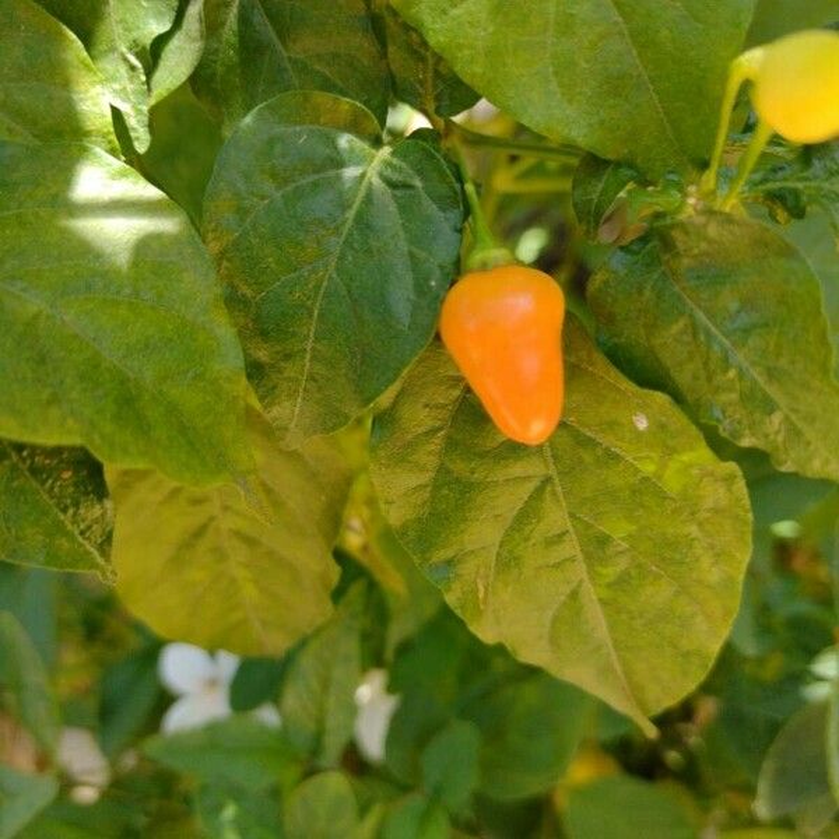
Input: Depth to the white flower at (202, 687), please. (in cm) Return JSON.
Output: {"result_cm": 45.0}
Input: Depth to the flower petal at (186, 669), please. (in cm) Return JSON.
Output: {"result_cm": 44.7}
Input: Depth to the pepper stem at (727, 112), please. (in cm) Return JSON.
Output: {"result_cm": 25.5}
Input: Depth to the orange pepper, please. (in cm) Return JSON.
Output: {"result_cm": 26.1}
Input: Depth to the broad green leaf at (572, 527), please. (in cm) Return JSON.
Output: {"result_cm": 28.2}
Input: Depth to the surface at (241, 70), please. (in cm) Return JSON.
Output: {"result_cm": 28.9}
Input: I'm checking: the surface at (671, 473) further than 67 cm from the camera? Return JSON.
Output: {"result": false}
